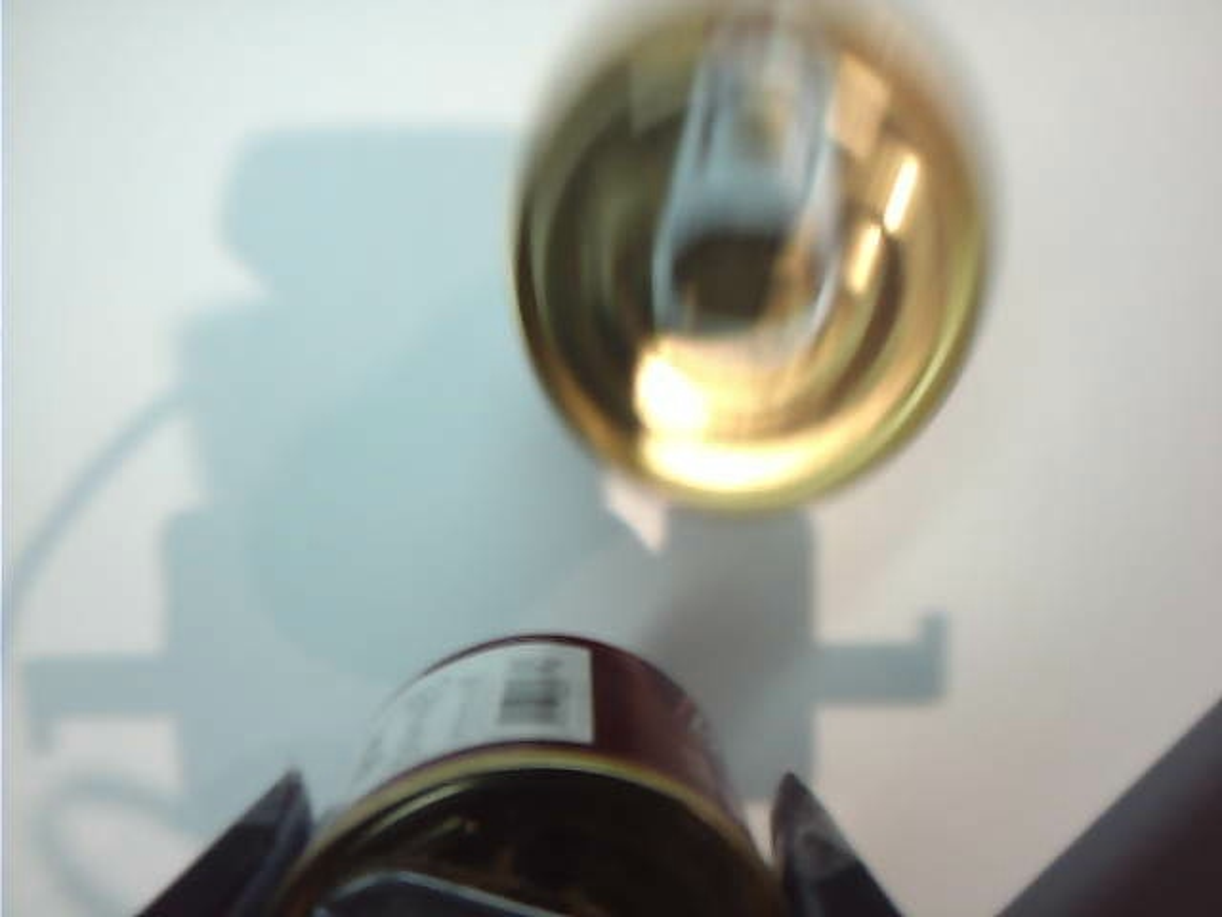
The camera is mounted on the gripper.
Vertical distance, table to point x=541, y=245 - 2.8 in.
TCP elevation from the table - 3.2 in.
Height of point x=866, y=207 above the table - 2.7 in.
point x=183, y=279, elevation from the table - 0.0 in.
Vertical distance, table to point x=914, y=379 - 2.8 in.
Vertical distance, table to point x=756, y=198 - 2.7 in.
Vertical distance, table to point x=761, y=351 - 2.7 in.
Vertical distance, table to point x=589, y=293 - 2.7 in.
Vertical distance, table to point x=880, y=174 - 2.7 in.
